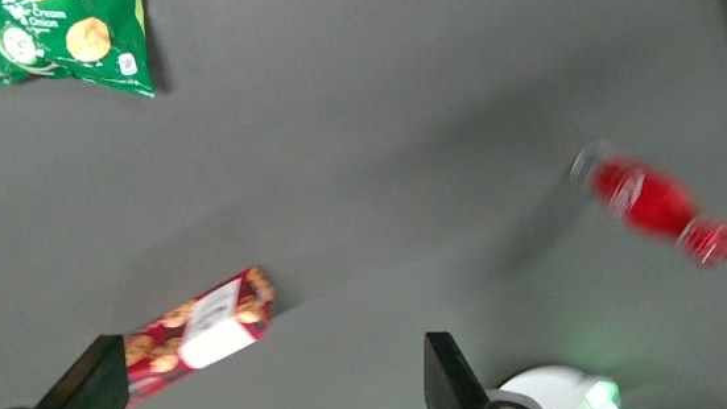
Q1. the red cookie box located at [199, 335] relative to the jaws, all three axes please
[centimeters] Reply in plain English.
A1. About 10.4 centimeters to the left, 18.9 centimeters down and 36.4 centimeters forward.

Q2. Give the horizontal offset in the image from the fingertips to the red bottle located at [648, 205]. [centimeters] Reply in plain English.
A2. 30.0 centimeters to the right, approximately.

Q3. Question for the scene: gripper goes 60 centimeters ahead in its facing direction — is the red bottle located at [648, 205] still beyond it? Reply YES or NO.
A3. NO

